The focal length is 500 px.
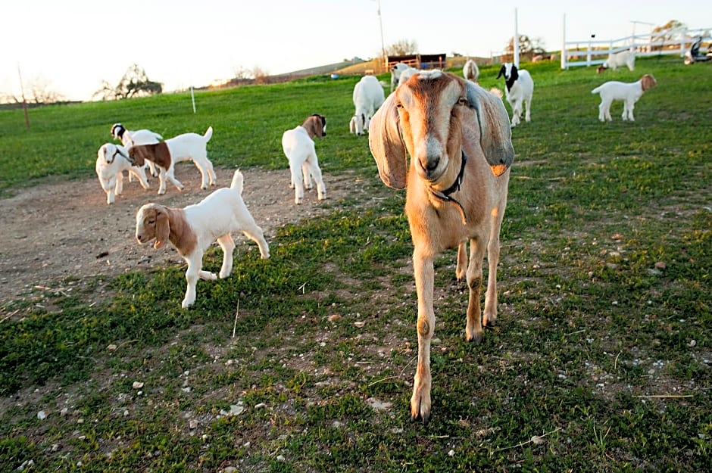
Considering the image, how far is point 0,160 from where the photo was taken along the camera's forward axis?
1506 centimetres

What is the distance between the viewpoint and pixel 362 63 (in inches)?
2280

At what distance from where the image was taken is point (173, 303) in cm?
487

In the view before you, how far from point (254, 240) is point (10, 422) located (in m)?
3.12

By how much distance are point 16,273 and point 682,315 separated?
6.98 m

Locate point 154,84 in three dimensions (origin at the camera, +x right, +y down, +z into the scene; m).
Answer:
(-23.53, -17.74, 58.22)

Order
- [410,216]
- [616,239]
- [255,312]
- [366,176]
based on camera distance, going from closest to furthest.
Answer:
[410,216]
[255,312]
[616,239]
[366,176]

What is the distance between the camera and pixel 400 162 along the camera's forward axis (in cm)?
273

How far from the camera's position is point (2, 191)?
10.7m

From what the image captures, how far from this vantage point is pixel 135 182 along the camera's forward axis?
1100 centimetres

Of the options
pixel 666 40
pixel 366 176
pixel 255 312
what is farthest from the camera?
pixel 666 40

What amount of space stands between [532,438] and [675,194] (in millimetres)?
5331

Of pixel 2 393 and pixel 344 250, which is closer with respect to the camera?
pixel 2 393

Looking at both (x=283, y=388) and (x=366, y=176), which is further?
(x=366, y=176)

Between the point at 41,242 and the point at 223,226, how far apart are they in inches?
141

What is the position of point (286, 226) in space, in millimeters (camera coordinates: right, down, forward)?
(-959, -136, 6914)

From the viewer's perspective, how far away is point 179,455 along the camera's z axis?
297cm

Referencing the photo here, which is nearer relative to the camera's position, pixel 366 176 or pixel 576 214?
pixel 576 214

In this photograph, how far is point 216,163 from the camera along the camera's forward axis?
40.3 ft

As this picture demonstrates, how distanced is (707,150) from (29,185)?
538 inches

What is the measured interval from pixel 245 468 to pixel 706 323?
3.47 meters

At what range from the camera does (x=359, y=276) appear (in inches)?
204

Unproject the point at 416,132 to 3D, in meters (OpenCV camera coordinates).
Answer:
(0.28, -0.49, 2.32)
